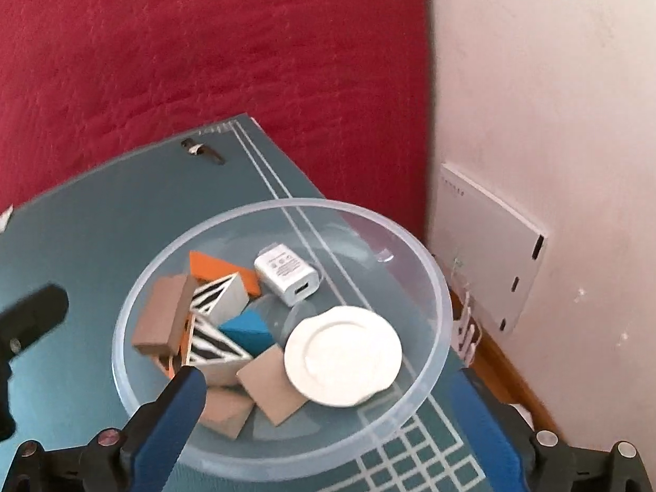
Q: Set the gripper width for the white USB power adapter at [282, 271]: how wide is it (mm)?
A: roughly 32 millimetres
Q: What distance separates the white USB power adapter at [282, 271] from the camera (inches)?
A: roughly 9.1 inches
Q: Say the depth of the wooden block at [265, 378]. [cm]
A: roughly 17.8 centimetres
